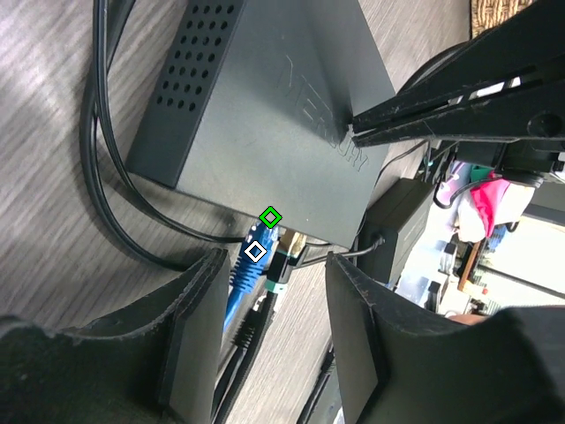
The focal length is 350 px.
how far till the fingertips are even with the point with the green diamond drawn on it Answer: Only counting the approach direction, the point with the green diamond drawn on it is forward of the fingertip plane by 0.6 cm.
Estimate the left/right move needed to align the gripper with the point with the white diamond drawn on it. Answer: Measured left/right from the fingertips, the point with the white diamond drawn on it sits 0.9 cm left.
